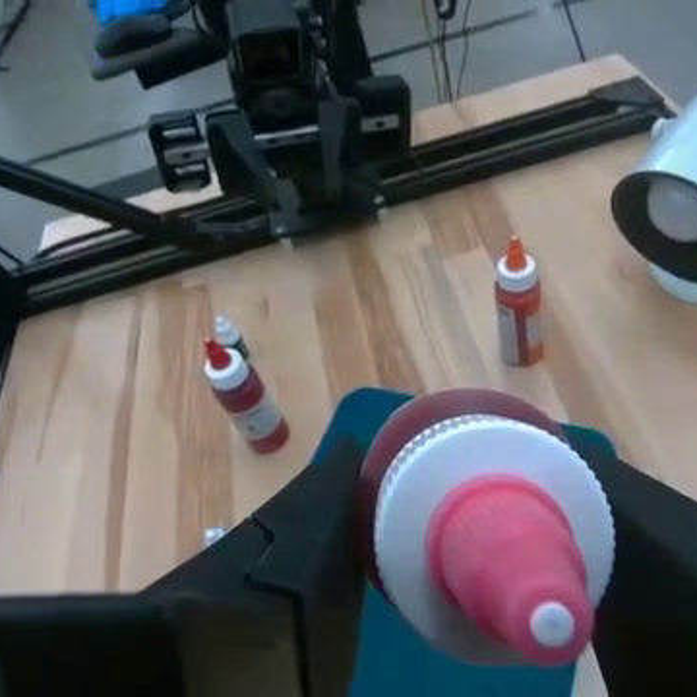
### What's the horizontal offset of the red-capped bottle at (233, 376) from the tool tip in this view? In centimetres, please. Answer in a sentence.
The left/right displacement of the red-capped bottle at (233, 376) relative to the tool tip is 13.0 centimetres to the left.

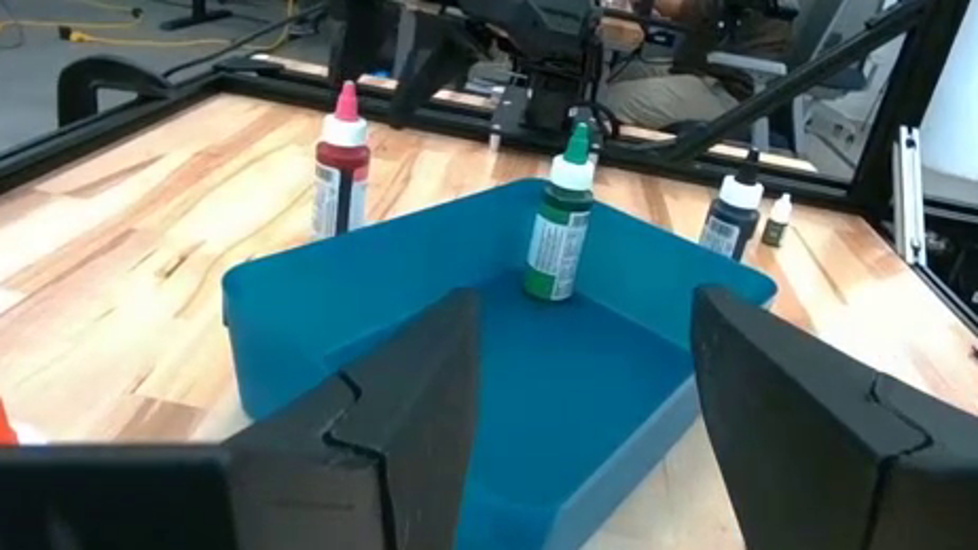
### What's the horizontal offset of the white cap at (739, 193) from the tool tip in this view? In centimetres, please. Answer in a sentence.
The left/right displacement of the white cap at (739, 193) relative to the tool tip is 13.3 centimetres to the right.

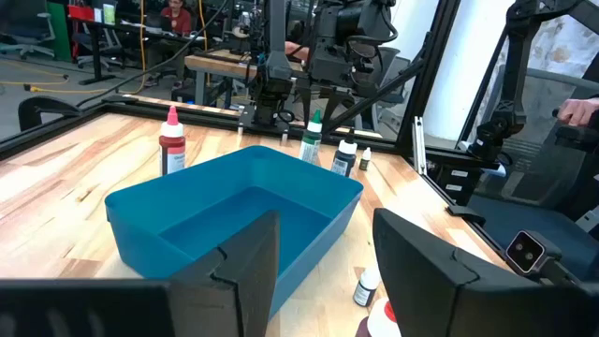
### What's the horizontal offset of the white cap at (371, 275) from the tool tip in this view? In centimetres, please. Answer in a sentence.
The left/right displacement of the white cap at (371, 275) relative to the tool tip is 5.7 centimetres to the right.

